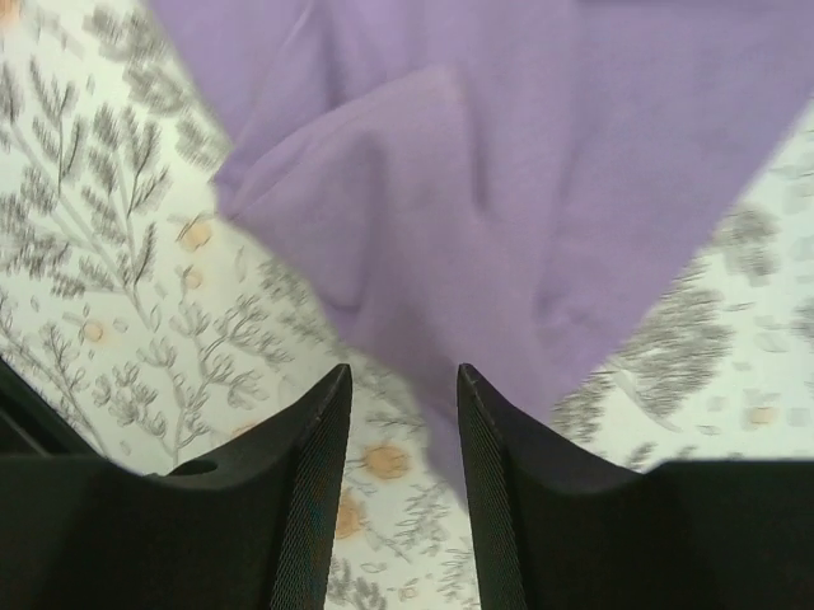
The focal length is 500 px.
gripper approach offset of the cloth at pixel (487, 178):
2.9 inches
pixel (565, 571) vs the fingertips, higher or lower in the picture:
lower
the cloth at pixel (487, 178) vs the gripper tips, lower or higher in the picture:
higher
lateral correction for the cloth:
right 1.2 inches
